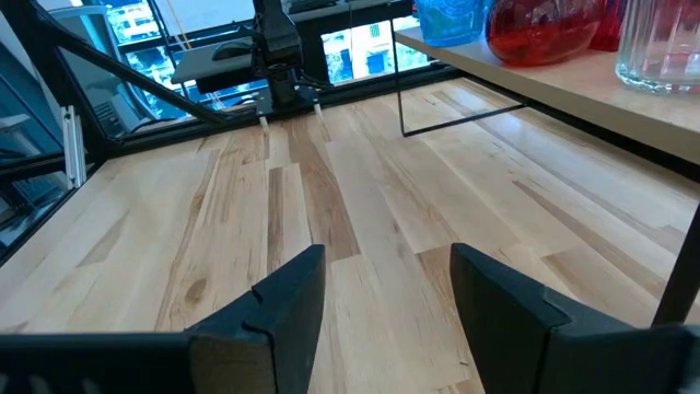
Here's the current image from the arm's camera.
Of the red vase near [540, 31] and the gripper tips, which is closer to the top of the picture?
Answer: the red vase near [540, 31]
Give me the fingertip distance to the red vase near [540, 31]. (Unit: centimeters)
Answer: 18.7
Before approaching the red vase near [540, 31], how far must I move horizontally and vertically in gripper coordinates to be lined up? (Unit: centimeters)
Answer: right by 10.0; up by 7.5
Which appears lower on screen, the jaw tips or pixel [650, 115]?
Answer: the jaw tips
